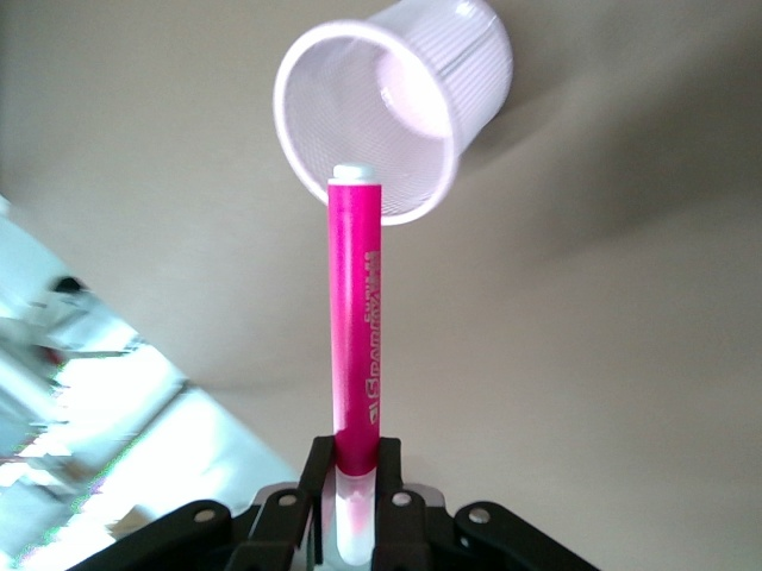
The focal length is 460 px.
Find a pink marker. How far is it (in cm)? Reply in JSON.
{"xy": [353, 189], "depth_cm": 11.6}
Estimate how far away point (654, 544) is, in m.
0.465
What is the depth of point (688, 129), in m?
0.223
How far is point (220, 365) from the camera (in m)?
0.655
